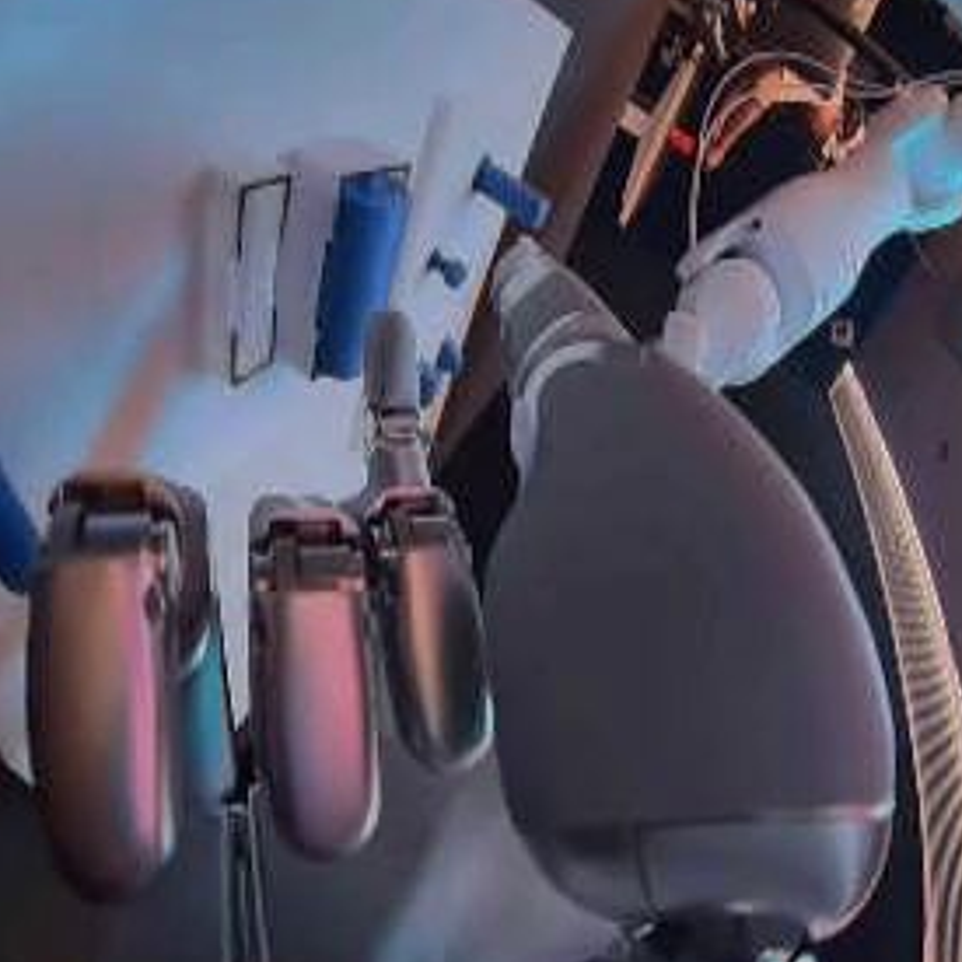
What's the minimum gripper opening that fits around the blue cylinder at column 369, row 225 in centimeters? It's about 2.3 cm across.
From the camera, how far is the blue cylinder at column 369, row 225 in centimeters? I'd estimate 13.9 cm.
